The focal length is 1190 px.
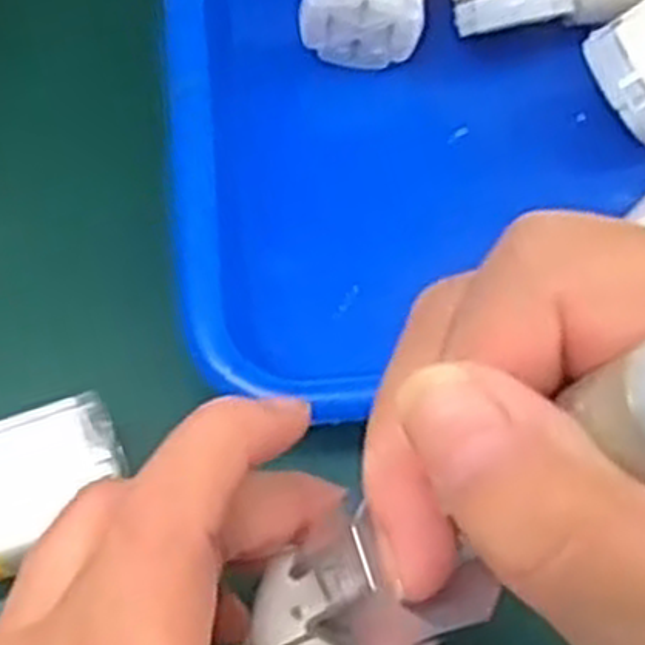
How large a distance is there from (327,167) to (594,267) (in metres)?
0.21

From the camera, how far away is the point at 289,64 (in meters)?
0.38

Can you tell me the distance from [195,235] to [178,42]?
2.48 inches

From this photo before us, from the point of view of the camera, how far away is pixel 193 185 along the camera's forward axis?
0.33m

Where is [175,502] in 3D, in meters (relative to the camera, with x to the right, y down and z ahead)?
(-0.026, 0.032, 0.207)

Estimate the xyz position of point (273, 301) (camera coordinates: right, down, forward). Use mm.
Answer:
(-14, -6, 342)

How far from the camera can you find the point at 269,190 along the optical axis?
0.36 meters

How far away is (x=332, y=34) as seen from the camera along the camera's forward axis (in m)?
0.36

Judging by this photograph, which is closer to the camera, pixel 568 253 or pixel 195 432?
pixel 568 253

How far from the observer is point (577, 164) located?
0.36 metres

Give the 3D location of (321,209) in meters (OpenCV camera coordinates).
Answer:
(0.000, -0.035, 0.362)

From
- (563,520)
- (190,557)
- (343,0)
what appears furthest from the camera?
(343,0)

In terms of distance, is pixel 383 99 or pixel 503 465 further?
pixel 383 99

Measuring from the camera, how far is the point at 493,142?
1.202 feet

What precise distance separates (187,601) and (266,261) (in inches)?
6.34

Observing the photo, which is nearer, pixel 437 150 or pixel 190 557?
pixel 190 557

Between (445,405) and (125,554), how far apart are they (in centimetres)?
6.9

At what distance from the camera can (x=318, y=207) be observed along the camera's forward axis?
1.190ft

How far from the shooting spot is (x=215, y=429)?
0.711ft

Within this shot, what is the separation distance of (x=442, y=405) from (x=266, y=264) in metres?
0.19

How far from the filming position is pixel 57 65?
0.43 metres

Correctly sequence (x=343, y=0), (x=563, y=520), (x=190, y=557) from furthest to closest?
(x=343, y=0) → (x=190, y=557) → (x=563, y=520)

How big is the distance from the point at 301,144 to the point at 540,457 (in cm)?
22.4
